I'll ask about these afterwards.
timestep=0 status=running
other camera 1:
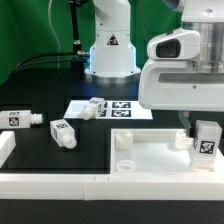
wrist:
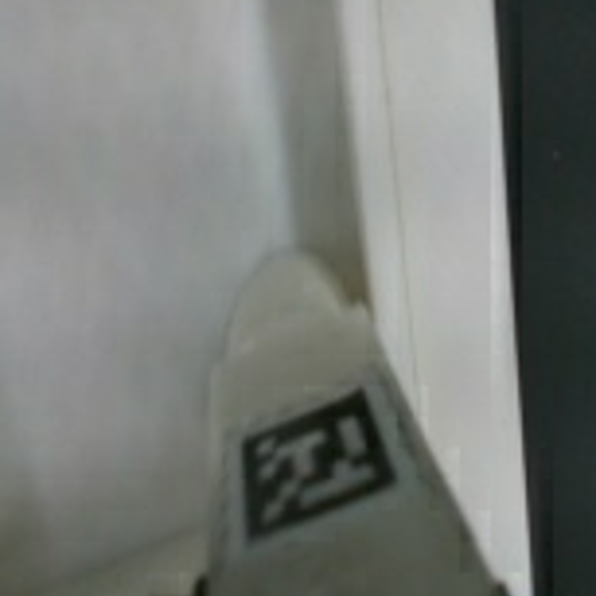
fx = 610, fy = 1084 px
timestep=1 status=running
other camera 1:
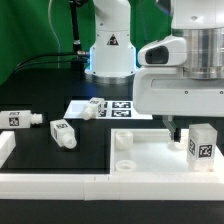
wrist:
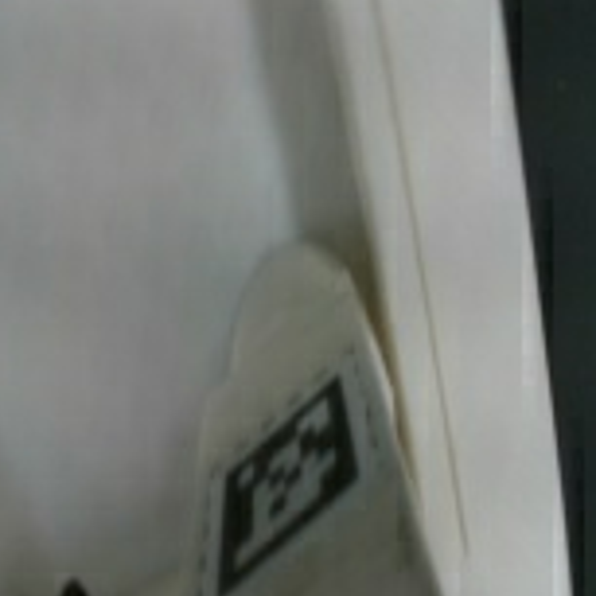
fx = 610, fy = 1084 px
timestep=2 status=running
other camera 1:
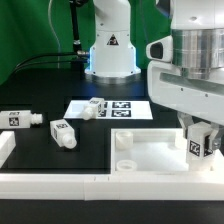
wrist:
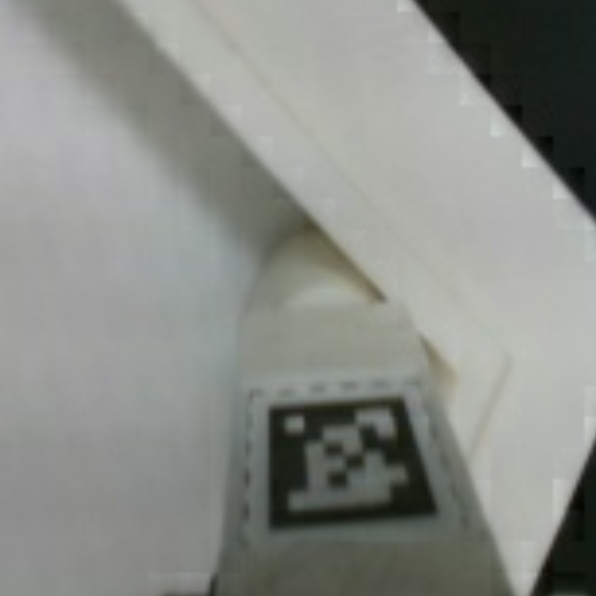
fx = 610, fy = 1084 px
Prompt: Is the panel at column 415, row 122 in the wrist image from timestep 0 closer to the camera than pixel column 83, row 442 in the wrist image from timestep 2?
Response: yes

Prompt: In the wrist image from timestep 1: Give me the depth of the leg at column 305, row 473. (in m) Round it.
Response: 0.09 metres

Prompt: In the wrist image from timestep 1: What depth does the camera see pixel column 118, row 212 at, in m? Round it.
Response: 0.14 metres

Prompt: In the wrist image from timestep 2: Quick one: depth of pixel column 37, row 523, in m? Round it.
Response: 0.15 metres

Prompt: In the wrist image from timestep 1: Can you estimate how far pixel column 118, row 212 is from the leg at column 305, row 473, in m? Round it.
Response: 0.07 metres

